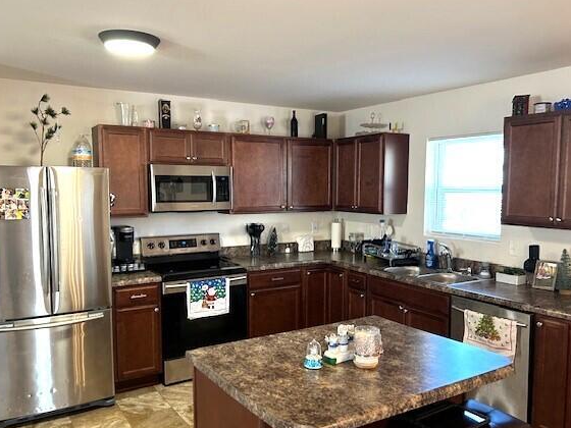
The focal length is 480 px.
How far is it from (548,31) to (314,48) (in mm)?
1268

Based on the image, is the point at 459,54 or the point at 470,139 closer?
the point at 459,54

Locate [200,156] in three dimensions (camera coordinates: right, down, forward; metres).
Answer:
(-0.76, -0.52, 4.34)

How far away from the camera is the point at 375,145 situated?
4.61 meters

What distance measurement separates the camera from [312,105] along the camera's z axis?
503 cm

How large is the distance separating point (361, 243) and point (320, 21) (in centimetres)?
297

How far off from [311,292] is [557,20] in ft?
9.92

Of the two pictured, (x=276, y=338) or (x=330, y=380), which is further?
(x=276, y=338)

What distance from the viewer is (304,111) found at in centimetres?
528

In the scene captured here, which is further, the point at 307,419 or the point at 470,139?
the point at 470,139

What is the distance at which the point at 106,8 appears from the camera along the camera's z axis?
2.27 m

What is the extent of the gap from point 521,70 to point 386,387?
272 cm

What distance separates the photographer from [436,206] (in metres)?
4.47

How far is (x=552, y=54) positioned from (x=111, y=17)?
2.61 m

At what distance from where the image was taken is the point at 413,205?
463 cm

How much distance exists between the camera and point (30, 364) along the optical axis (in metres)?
3.23

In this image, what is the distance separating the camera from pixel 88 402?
3.46 m

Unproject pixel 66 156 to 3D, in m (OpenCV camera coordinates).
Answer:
(-1.84, -0.48, 4.05)

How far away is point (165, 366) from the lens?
3.90 meters

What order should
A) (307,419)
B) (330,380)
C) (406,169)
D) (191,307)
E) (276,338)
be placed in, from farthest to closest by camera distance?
(406,169) > (191,307) > (276,338) > (330,380) > (307,419)

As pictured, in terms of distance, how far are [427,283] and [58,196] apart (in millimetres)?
2701

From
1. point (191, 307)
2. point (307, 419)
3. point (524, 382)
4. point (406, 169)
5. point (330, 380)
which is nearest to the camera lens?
point (307, 419)

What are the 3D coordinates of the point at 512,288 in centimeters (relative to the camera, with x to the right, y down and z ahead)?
(159, 52, 337)
